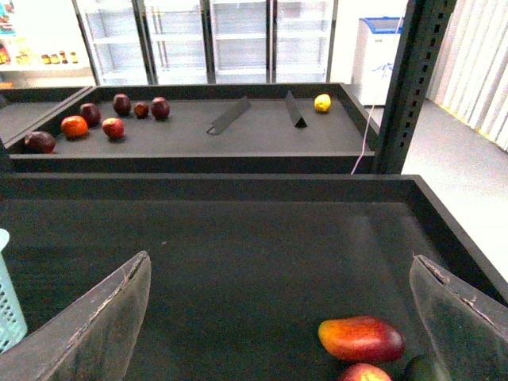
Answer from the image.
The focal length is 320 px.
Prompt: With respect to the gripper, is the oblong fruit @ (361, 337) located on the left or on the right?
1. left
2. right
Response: 2. right

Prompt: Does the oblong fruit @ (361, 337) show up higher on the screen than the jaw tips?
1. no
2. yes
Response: 1. no

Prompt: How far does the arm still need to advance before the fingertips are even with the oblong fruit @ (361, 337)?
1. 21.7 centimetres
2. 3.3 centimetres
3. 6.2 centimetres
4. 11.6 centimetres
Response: 1. 21.7 centimetres

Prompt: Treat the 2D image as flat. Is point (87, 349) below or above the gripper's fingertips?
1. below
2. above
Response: 1. below

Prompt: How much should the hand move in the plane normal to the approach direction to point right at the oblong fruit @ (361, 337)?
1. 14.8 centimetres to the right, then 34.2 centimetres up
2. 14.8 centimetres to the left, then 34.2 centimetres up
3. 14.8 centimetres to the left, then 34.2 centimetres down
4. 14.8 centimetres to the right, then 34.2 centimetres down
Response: 4. 14.8 centimetres to the right, then 34.2 centimetres down

